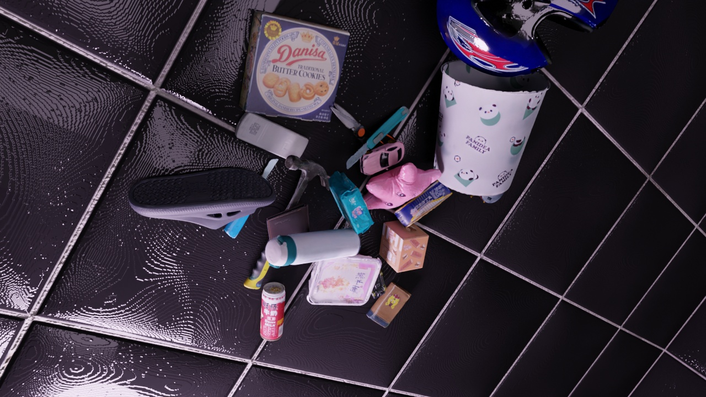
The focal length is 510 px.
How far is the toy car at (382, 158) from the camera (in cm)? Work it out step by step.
Opposite edges: (360, 168), (404, 147)
Actual size across the view ≈ 10.8 cm
Size in pixels = √((404 − 360)² + (168 − 147)²) = 49 px
Depth = focal length × actual size / size in pixels = 510 × 10.8 / 49 = 112.4 cm
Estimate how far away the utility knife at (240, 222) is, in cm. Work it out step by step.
Opposite edges: (278, 160), (227, 235)
Actual size across the view ≈ 18.9 cm
Size in pixels = √((278 − 227)² + (235 − 160)²) = 91 px
Depth = focal length × actual size / size in pixels = 510 × 18.9 / 91 = 105.9 cm
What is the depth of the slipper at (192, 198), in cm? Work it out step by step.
Opposite edges: (132, 209), (273, 190)
Actual size across the view ≈ 27.5 cm
Size in pixels = √((273 − 132)² + (209 − 190)²) = 142 px
Depth = focal length × actual size / size in pixels = 510 × 27.5 / 142 = 98.8 cm
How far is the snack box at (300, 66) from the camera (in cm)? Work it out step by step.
Opposite edges: (301, 20), (282, 116)
Actual size across the view ≈ 18.7 cm
Size in pixels = √((301 − 282)² + (116 − 20)²) = 98 px
Depth = focal length × actual size / size in pixels = 510 × 18.7 / 98 = 97.3 cm
